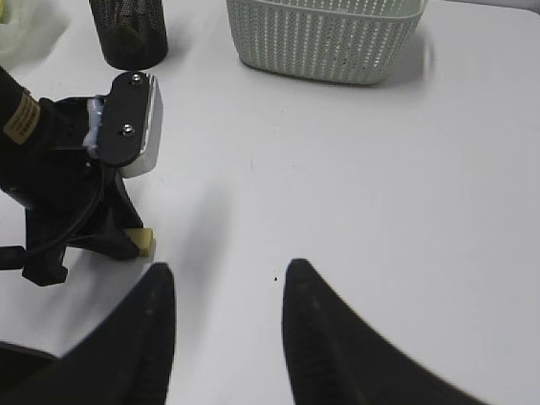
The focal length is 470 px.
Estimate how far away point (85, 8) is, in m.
0.60
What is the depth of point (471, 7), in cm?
60.1
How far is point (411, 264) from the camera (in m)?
0.38
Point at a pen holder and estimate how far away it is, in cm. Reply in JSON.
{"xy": [127, 26], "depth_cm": 49.1}
